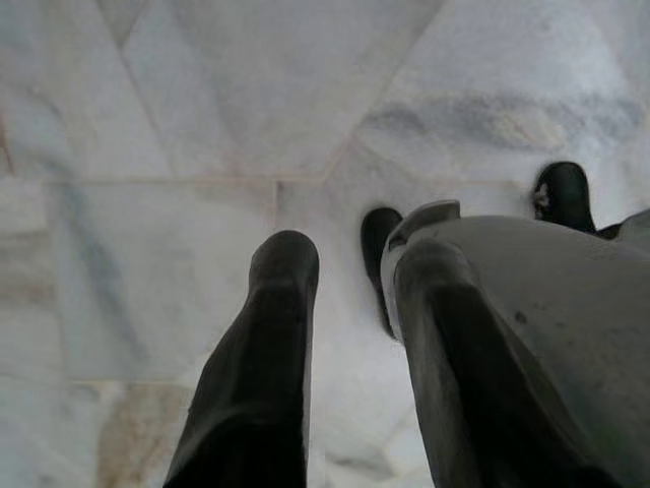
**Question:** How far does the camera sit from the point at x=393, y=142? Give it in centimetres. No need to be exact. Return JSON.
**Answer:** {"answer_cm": 58}

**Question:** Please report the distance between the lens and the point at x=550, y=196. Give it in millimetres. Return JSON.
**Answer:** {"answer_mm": 579}

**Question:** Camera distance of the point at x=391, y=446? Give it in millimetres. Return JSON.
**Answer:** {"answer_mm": 657}

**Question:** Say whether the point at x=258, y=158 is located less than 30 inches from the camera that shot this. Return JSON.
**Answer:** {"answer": true}

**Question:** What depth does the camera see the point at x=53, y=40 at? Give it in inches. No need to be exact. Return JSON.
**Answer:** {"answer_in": 22}

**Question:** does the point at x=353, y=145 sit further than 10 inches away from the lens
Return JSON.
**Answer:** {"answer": true}

